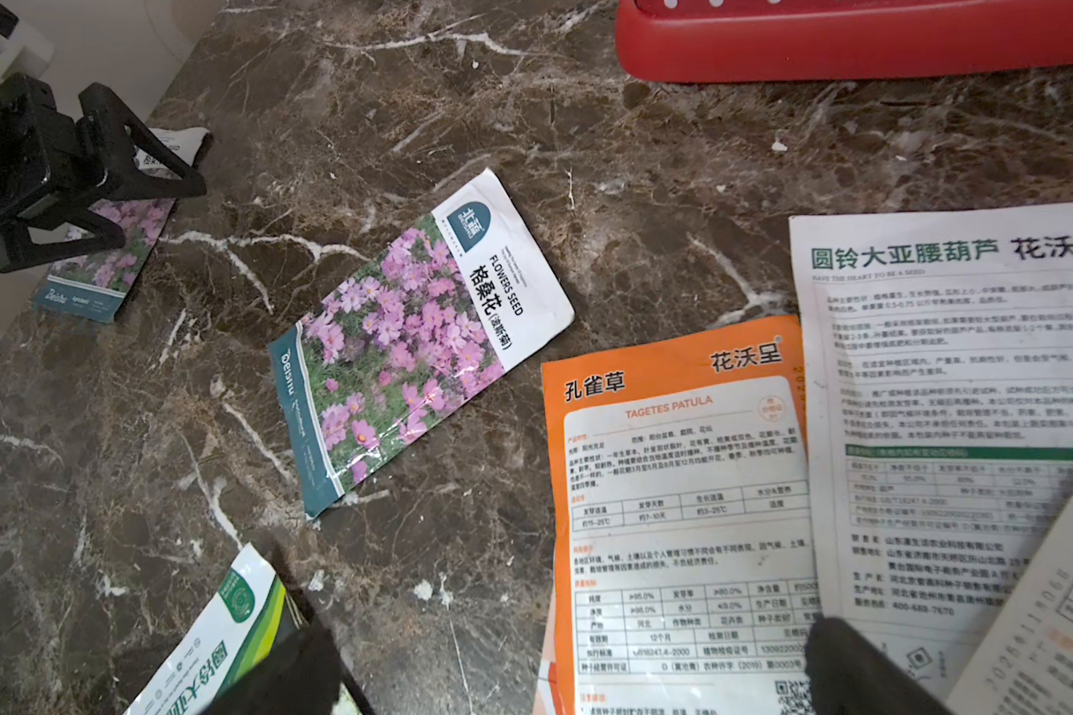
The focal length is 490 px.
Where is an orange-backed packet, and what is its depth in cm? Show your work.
Position in the image: (676, 421)
Opposite edges: (555, 572), (813, 561)
Size in the image = sqrt((813 - 555)^2 + (572 - 561)^2) = 258 px
True size ≈ 9.4 cm
Depth = focal length * true size / size in the image = 490 * 9.4 / 258 = 17.9 cm
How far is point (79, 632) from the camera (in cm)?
28.9
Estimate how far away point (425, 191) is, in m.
0.30
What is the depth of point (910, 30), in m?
0.19
